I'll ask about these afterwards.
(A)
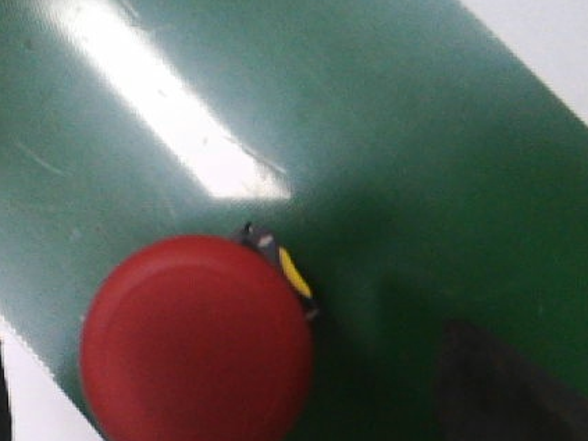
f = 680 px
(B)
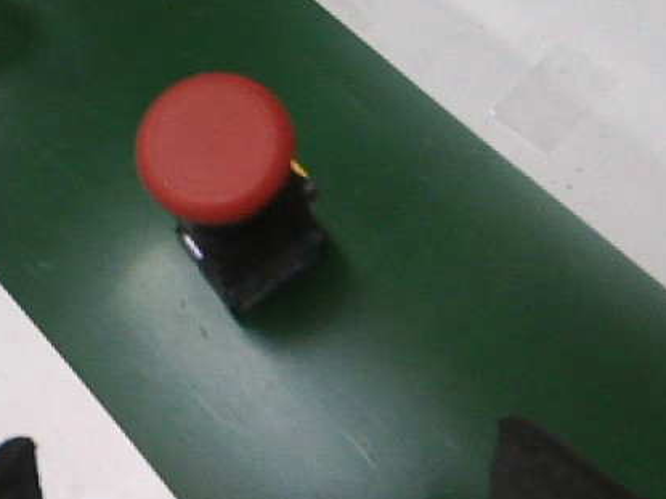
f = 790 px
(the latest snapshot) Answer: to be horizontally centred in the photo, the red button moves right.
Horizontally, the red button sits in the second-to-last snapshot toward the left.
